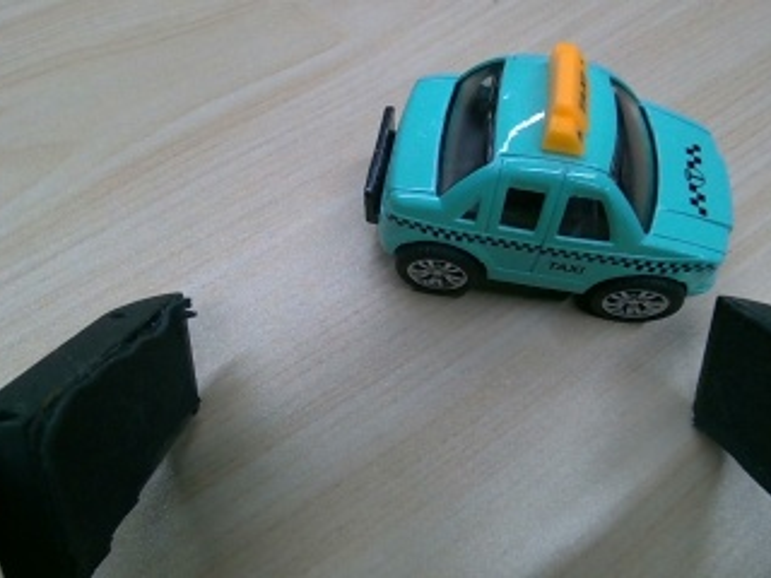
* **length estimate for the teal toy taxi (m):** 0.07
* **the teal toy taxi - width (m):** 0.04
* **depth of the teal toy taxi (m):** 0.08
